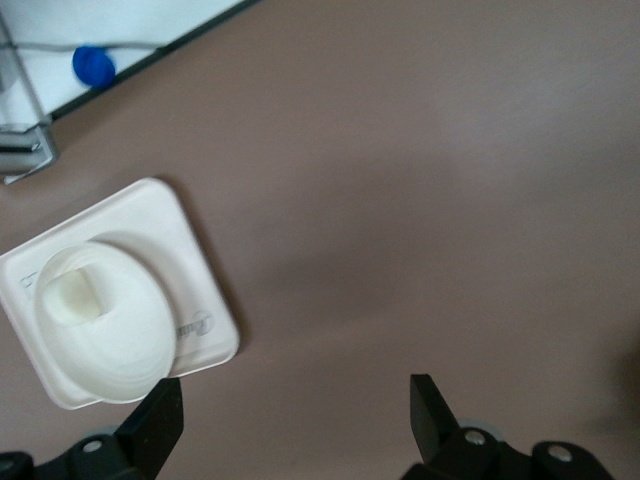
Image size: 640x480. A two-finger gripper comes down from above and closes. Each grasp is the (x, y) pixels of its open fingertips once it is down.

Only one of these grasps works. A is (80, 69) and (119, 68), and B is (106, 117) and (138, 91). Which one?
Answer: A

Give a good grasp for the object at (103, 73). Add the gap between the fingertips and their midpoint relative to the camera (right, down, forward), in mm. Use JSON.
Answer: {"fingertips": [[88, 41], [109, 93]], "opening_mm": 56, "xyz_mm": [-235, -183, 403]}

